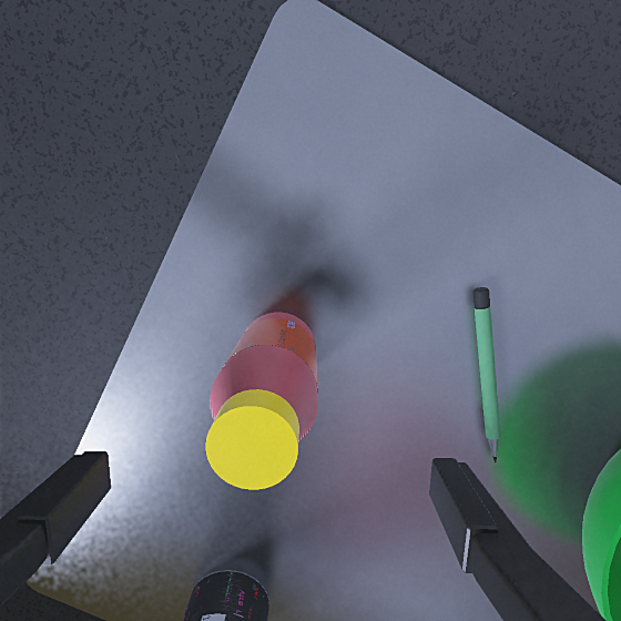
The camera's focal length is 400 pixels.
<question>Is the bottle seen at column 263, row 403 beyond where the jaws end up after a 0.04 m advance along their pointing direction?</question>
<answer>No.</answer>
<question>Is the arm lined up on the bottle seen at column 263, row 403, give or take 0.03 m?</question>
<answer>Yes.</answer>
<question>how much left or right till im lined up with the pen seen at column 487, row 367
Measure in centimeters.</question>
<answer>Right 11.2 cm.</answer>
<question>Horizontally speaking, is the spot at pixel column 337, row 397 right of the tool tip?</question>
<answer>Yes.</answer>
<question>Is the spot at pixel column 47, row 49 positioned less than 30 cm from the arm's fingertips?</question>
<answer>Yes.</answer>
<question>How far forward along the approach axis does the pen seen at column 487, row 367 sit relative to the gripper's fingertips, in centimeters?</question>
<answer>11.6 cm.</answer>
